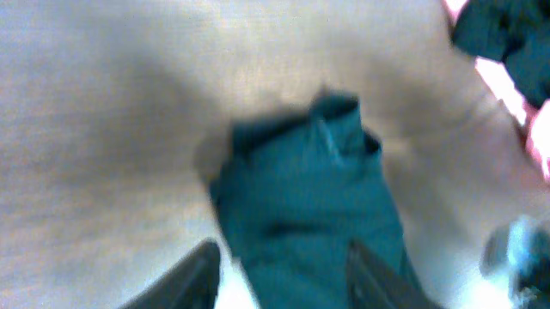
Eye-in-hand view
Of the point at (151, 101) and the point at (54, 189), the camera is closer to the point at (54, 189).
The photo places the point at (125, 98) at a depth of 203 mm.
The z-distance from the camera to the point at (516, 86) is 377 mm.
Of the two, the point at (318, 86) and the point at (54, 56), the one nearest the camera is the point at (54, 56).
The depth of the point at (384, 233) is 221 mm.
